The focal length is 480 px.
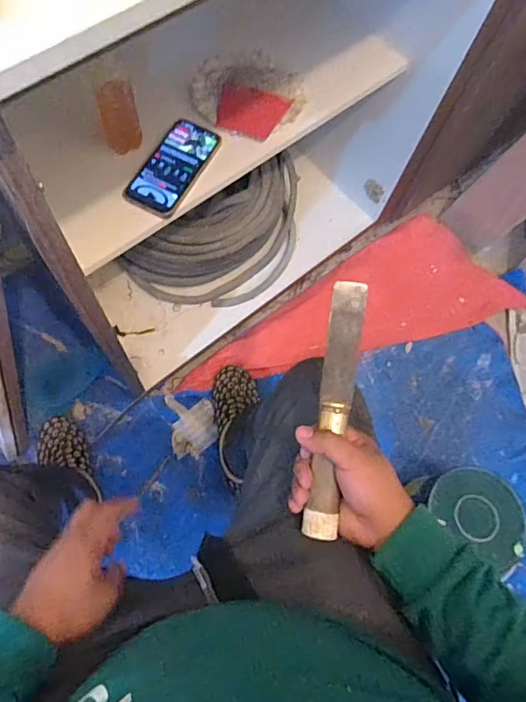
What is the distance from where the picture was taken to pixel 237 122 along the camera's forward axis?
74.0 cm

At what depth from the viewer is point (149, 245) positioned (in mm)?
919

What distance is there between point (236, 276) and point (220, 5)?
0.490 metres

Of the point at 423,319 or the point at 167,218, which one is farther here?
the point at 423,319

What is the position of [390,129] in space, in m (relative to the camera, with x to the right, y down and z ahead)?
(0.247, -0.437, 0.951)

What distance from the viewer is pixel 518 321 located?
1.189 meters

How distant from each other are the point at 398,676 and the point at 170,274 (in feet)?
2.630

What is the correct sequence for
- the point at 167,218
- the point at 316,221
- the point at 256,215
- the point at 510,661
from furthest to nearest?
the point at 316,221 → the point at 256,215 → the point at 167,218 → the point at 510,661

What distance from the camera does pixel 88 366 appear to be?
1.065m

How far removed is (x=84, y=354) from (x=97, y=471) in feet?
0.869

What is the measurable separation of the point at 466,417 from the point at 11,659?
994mm

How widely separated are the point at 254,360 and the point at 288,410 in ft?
1.684

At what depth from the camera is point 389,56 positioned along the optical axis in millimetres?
815

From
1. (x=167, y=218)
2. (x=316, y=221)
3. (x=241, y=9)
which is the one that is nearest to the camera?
(x=167, y=218)

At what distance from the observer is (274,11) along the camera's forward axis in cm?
79.8

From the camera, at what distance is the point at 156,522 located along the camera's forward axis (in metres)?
0.989

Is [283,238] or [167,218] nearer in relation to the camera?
[167,218]

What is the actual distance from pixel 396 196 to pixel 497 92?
29.0 centimetres

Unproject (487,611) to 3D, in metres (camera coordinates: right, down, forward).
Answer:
(0.174, 0.202, 0.401)

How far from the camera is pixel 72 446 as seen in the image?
978mm

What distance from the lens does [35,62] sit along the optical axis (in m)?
0.244

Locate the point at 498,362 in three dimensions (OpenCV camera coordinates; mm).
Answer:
(538, 22, 1158)

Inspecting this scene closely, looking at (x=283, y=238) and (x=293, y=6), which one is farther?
(x=283, y=238)
